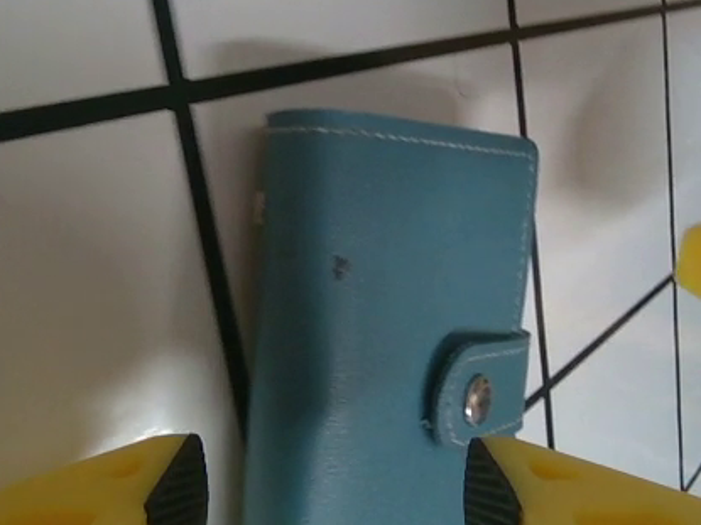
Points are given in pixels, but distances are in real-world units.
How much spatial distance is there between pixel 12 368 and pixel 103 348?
0.043ft

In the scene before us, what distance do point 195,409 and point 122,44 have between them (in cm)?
5.9

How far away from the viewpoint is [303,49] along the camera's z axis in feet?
0.393

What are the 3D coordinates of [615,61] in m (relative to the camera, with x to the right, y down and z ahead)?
(0.084, -0.064, 0.210)

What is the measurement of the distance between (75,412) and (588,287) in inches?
6.39

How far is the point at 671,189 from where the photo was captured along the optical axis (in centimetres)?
25.3

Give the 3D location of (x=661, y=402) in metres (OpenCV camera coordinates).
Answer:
(0.120, 0.054, 0.266)

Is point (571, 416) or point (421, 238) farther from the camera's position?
point (571, 416)

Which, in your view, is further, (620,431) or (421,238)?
(620,431)

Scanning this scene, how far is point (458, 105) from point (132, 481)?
0.111 metres

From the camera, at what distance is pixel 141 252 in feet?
0.333

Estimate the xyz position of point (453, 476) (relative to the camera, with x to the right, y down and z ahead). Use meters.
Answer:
(0.020, 0.042, 0.134)

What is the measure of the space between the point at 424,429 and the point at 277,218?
0.163ft

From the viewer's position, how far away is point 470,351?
0.423 ft

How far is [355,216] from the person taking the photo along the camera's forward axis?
0.107m

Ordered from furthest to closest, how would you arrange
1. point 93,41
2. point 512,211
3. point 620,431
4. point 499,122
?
point 620,431
point 499,122
point 512,211
point 93,41

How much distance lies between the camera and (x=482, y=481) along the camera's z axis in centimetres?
8.8

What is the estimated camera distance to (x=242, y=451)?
12.0 centimetres

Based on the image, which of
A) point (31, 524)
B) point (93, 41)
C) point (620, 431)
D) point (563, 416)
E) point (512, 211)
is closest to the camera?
point (31, 524)

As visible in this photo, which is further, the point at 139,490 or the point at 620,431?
the point at 620,431

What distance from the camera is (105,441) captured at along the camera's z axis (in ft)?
0.331

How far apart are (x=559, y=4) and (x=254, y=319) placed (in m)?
0.127

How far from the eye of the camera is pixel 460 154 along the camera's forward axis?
124 millimetres
